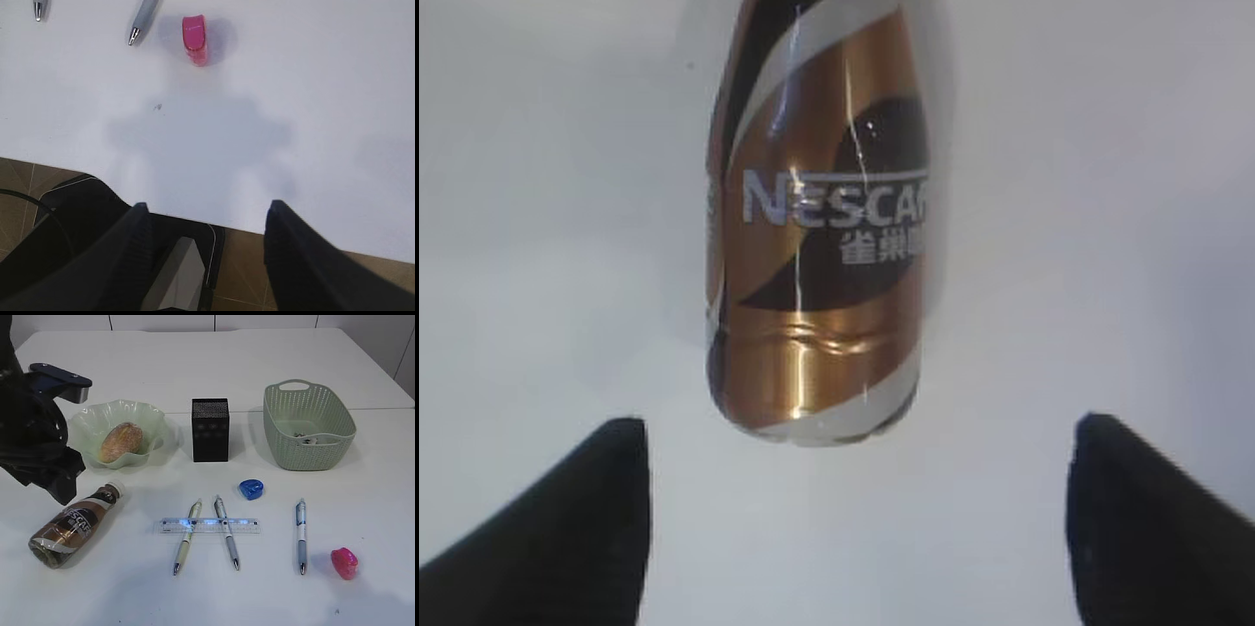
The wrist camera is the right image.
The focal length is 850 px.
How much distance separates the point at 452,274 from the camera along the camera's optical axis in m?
0.273

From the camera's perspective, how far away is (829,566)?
29.3cm

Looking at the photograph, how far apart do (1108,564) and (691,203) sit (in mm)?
183

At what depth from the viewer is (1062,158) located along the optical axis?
9.55 inches

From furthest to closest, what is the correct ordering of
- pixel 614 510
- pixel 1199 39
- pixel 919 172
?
pixel 1199 39
pixel 919 172
pixel 614 510

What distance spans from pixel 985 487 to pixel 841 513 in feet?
0.156

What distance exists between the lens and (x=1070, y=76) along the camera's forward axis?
23.5cm

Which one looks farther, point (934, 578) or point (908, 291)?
point (934, 578)

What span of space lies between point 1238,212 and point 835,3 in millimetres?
133

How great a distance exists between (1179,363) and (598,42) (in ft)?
0.644

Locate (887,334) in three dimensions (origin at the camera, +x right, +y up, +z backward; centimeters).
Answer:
(1.3, -0.5, -21.0)

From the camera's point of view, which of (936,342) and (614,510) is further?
(936,342)

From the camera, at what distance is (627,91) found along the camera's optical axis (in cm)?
24.9

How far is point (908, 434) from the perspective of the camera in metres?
0.275

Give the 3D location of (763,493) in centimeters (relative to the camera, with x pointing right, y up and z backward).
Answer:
(-2.4, -5.9, -28.7)

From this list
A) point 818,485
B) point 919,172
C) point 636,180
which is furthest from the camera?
point 818,485

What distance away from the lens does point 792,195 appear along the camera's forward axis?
0.194 meters

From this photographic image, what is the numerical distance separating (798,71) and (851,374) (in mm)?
73

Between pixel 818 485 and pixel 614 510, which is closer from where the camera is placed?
pixel 614 510

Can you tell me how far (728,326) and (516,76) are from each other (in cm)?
10.8

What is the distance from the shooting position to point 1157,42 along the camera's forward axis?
230mm

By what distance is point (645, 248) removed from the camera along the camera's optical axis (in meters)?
0.264

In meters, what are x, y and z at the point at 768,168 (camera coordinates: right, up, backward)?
(-0.016, 0.033, -0.194)
